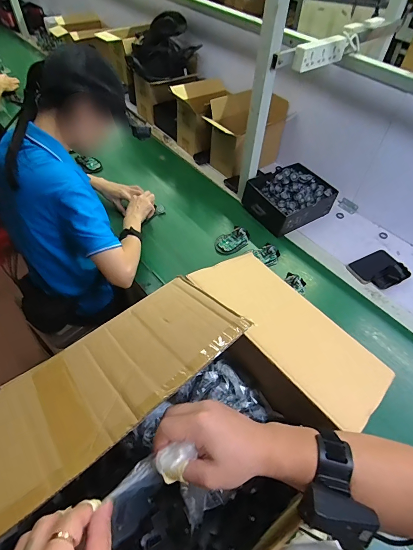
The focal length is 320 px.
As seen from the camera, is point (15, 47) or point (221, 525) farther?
point (15, 47)

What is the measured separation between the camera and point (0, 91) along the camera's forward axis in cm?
139.1

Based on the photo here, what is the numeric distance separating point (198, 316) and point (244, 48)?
1.11 metres

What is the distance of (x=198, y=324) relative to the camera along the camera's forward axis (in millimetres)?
447

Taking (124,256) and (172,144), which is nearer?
(124,256)

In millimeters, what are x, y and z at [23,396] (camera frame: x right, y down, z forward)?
(-235, 156, 412)

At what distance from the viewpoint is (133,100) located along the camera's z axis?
1442mm

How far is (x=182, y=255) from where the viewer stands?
920 mm

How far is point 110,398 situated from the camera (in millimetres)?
386

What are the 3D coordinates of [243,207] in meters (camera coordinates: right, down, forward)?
(0.120, -0.222, 1.050)

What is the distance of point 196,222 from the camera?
3.316 feet

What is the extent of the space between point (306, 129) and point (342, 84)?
0.573 feet

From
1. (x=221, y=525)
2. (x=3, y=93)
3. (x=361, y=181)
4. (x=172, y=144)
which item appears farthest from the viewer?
(x=3, y=93)

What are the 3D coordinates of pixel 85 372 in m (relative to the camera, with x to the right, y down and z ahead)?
(-0.159, 0.128, 0.423)

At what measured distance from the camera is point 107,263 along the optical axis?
28.66 inches

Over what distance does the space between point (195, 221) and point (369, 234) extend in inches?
21.57

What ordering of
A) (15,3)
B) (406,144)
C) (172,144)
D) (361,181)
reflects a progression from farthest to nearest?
(15,3) > (172,144) > (361,181) > (406,144)

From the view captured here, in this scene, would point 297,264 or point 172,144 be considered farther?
point 172,144

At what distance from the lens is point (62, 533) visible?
0.27 m

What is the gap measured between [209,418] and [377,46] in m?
1.21

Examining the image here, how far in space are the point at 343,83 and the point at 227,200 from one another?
0.47 m

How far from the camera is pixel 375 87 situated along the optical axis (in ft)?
2.85

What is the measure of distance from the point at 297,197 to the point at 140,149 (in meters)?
0.63
